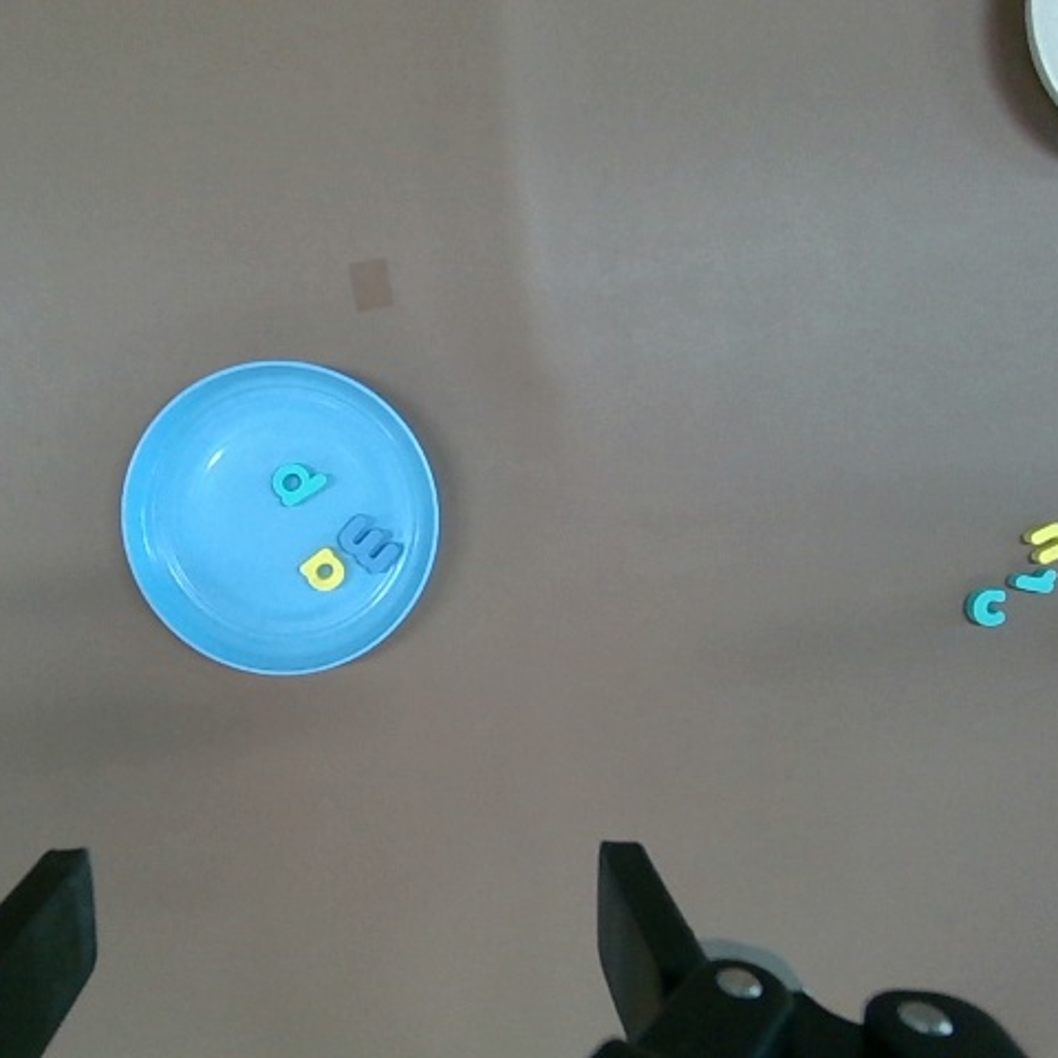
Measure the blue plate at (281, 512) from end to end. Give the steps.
Physical size ≈ 19.8 cm
Edge pixels: (122, 517), (437, 517)
Apparent size = 437 - 122 = 315 px
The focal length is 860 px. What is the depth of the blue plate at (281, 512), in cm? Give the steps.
Distance = focal length * physical size / apparent size = 860 * 19.8 / 315 = 54.1 cm
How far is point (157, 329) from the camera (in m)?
0.543
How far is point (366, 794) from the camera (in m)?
0.588
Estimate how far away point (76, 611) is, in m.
0.570
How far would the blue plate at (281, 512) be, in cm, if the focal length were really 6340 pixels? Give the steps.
Distance = focal length * physical size / apparent size = 6340 * 19.8 / 315 = 398.5 cm
